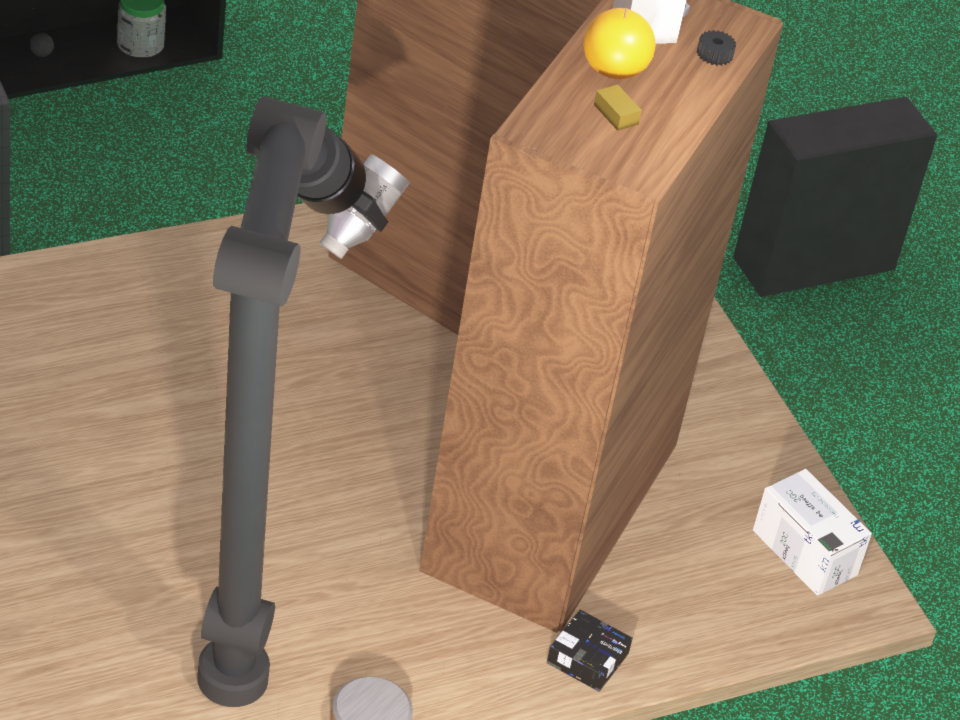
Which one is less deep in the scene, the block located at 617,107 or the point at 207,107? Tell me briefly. The closer one is the block located at 617,107.
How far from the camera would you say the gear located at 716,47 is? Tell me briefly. Roughly 2.65 meters from the viewpoint.
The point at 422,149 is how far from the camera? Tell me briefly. Maybe 3.11 meters.
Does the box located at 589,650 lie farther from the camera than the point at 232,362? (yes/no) Yes
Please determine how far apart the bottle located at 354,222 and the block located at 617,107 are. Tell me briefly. I get 0.37 meters.
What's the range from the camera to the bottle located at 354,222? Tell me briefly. Roughly 2.79 meters.
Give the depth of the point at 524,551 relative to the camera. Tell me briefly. It's roughly 2.87 meters from the lens.
